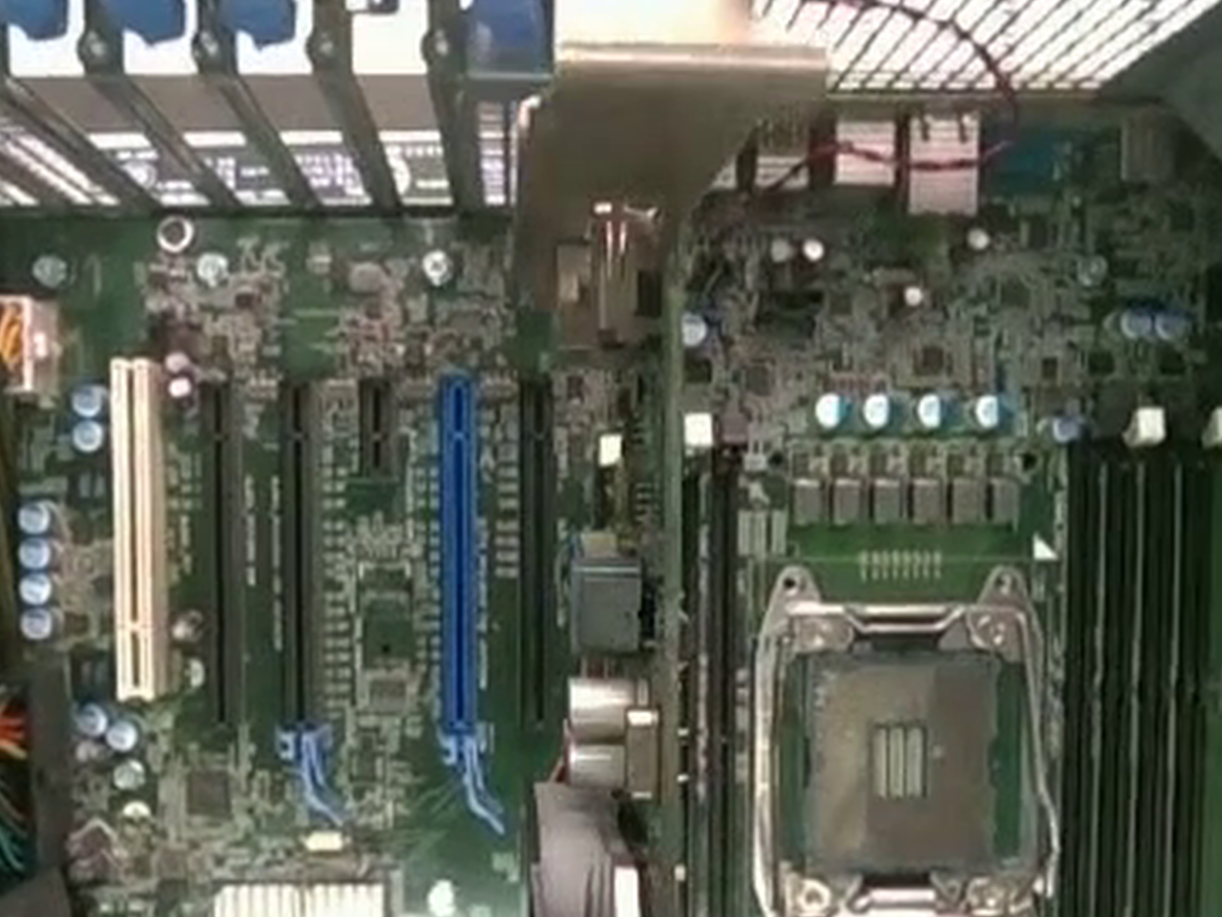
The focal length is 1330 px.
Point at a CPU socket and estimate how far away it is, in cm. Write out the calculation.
Pixel: (908, 821)
Edges: (753, 762), (1042, 762)
Apparent size = 1042 − 753 = 289 px
Physical size ≈ 7.7 cm
Depth = focal length × physical size / apparent size = 1330 × 7.7 / 289 = 35.4 cm
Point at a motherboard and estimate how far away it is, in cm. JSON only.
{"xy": [354, 515], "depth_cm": 34.5}
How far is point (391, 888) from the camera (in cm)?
34.9
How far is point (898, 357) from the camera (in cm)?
34.4
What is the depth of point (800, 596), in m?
0.346
